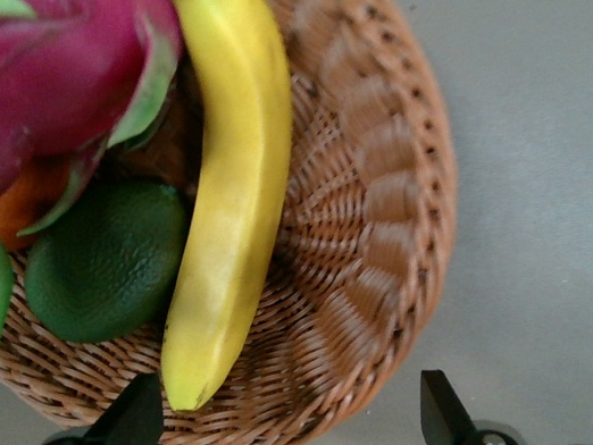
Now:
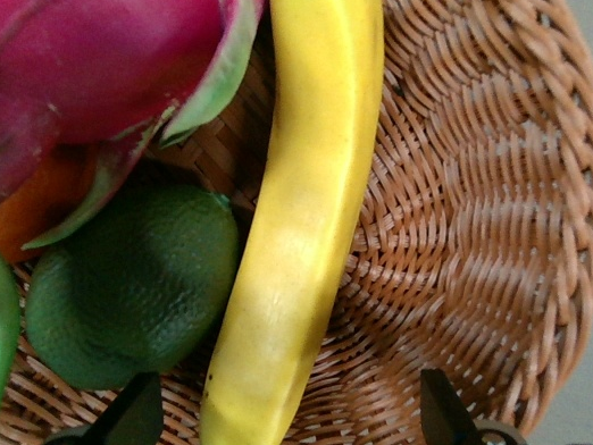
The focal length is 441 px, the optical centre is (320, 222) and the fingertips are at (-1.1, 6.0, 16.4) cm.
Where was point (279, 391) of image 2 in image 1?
[217, 333]
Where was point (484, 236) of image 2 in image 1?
[381, 209]
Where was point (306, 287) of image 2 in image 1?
[235, 254]
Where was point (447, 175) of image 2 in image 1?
[358, 160]
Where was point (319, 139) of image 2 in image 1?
[236, 138]
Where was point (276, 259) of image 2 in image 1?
[212, 234]
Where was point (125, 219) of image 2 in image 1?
[93, 209]
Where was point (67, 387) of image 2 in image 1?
[63, 345]
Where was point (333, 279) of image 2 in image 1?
[260, 247]
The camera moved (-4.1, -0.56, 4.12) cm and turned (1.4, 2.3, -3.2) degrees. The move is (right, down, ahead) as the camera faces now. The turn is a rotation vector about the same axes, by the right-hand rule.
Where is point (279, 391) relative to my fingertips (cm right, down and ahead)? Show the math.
In image 1: (217, 333)
Lens distortion: small
With the camera's turn undone = (217, 333) rotated by (-1.4, -2.3, 3.2) degrees = (191, 339)
Shift in x = 191 - 279 = -88 px
Pixels from centre = 191 - 320 = -129 px
Depth = (focal length · move right - pixels from centre · move ahead) / shift = (441 · (-4.1) - (-129) · 4.12) / (-88) = (-1808.1 - (-531.48)) / (-88) = -1276.62 / (-88) = 14.5 cm
Right of the camera = (x - centre x) · depth / focal length = (279 - 320) · 14.5 / 441 = -1.3 cm
Down from the camera = (y - centre y) · depth / focal length = (391 - 222) · 14.5 / 441 = 5.6 cm
From the fingertips = (right, down, depth) - fingertips = (-1.3, 5.6, 14.5) - (-1.1, 6.0, 16.4) = (-0.2, -0.4, -1.9) cm
Between the fingers? yes
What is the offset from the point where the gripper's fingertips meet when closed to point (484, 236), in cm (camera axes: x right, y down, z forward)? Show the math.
In image 1: (381, 209)
Lens distortion: small
With the camera's turn undone = (381, 209) rotated by (-1.4, -2.3, 3.2) degrees = (363, 223)
Shift in x = 363 - 484 = -121 px
Pixels from centre = 363 - 320 = 43 px
Depth = (focal length · move right - pixels from centre · move ahead) / shift = (441 · (-4.1) - 43 · 4.12) / (-121) = (-1808.1 - 177.16) / (-121) = -1985.26 / (-121) = 16.4 cm
Right of the camera = (x - centre x) · depth / focal length = (484 - 320) · 16.4 / 441 = 6.1 cm
Down from the camera = (y - centre y) · depth / focal length = (236 - 222) · 16.4 / 441 = 0.5 cm
From the fingertips = (right, down, depth) - fingertips = (6.1, 0.5, 16.4) - (-1.1, 6.0, 16.4) = (7.2, -5.5, 0.0) cm
Between the fingers? no
